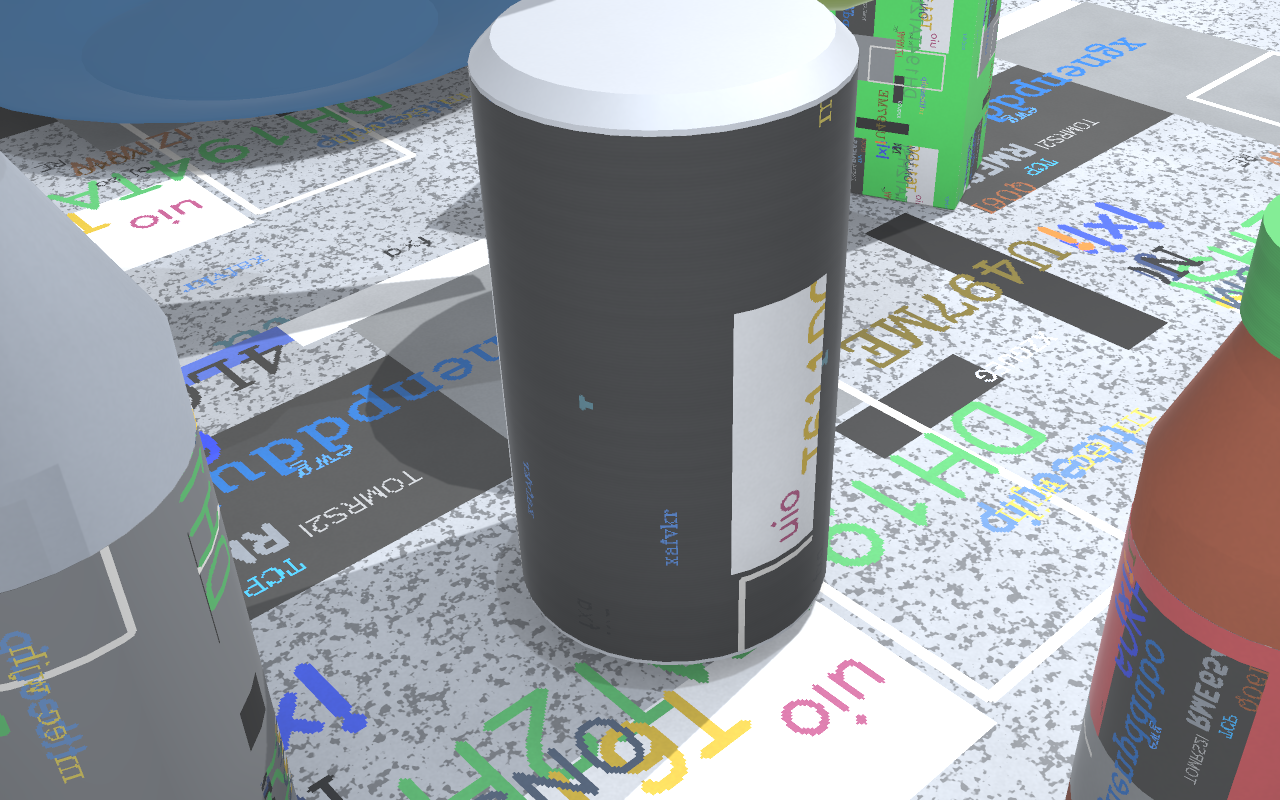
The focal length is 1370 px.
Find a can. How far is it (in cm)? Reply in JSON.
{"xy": [668, 308], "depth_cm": 22.4}
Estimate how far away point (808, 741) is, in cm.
26.0
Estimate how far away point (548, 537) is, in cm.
26.7
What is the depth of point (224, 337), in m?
0.384
